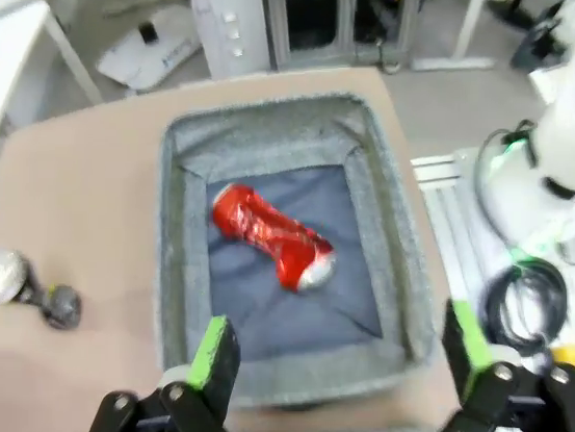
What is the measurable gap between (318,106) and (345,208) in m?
0.112

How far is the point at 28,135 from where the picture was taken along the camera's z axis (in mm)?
486

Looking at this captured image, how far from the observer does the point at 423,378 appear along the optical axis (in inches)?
13.08

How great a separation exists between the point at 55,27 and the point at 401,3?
1372 millimetres

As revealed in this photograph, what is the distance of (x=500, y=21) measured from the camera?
1860 millimetres

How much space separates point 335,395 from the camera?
252mm

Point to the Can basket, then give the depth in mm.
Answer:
(181,274), 361 mm

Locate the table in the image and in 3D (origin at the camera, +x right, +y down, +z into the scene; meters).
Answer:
(95, 201), at (-0.240, -0.018, 0.429)

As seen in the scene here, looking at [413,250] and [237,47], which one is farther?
[237,47]

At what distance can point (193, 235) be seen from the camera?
38.8 centimetres

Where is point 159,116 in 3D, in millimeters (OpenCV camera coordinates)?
(-173, -136, 481)

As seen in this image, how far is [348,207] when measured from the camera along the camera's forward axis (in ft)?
1.310

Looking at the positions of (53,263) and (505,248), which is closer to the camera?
(53,263)

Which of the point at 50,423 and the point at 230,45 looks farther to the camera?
the point at 230,45

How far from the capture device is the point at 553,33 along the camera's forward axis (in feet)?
4.802

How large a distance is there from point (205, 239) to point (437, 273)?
0.248 meters

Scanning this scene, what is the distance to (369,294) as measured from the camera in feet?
1.174

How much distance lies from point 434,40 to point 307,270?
189.9cm

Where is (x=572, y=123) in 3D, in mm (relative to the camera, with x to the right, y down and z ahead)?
(319, -103, 327)
